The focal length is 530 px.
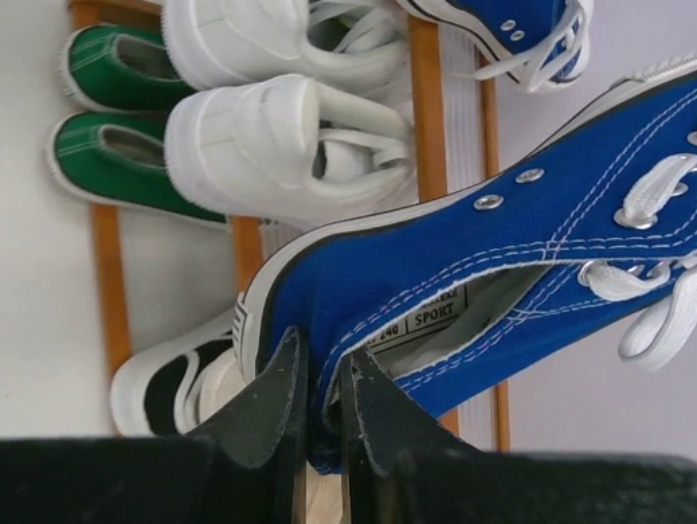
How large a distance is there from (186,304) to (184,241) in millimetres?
62

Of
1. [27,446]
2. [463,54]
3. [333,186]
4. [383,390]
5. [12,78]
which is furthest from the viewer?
[12,78]

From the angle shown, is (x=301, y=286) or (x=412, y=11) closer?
(x=301, y=286)

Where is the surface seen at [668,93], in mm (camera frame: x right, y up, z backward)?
(101, 53, -167)

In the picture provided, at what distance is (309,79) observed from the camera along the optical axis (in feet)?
0.87

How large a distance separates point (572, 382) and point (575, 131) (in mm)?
350

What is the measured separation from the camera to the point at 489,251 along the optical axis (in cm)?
13.5

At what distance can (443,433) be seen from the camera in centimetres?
7.3

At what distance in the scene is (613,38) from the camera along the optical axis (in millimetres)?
445

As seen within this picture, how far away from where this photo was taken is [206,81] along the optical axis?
1.074ft

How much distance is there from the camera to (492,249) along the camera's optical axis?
0.446ft

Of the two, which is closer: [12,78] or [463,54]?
[463,54]

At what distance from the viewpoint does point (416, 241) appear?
14.3cm

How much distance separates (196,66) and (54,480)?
325 millimetres

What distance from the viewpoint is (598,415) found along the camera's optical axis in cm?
44.7

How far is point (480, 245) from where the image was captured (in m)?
0.14

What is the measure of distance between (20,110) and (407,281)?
404 millimetres

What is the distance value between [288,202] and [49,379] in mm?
268

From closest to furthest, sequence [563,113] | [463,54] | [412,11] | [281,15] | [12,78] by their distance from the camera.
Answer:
[281,15] → [412,11] → [463,54] → [12,78] → [563,113]

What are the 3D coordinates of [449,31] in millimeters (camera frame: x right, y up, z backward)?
(62, 143, -326)

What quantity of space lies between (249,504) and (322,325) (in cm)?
9.1

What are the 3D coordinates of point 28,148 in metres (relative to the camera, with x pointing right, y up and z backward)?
(-0.253, 0.090, -0.409)

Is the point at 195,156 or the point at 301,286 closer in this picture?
the point at 301,286
